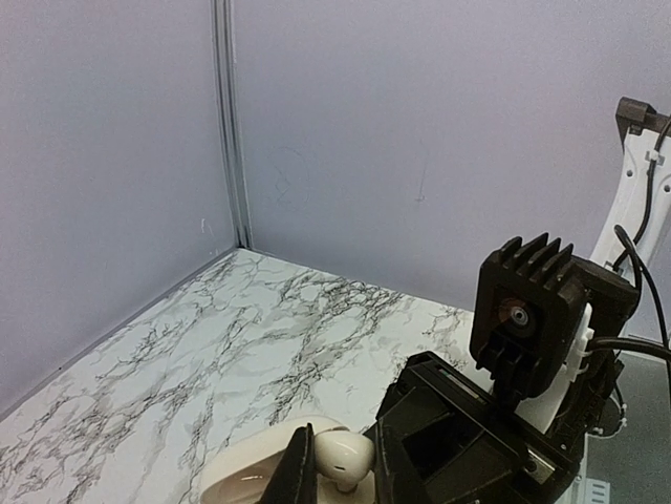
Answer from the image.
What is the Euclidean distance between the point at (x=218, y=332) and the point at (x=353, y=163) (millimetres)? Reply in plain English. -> Taking depth into account, the point at (x=218, y=332) and the point at (x=353, y=163) are 403mm apart.
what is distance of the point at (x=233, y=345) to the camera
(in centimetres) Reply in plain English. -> In camera coordinates, the point at (x=233, y=345) has a depth of 55.8cm.
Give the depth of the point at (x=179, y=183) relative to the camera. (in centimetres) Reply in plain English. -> Looking through the camera, the point at (x=179, y=183) is about 69.3cm away.
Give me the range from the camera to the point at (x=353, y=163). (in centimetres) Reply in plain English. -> The point at (x=353, y=163) sits 67.1cm from the camera.
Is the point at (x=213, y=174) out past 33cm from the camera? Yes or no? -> yes
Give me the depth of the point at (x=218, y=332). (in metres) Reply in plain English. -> The point at (x=218, y=332) is at a depth of 0.586m.
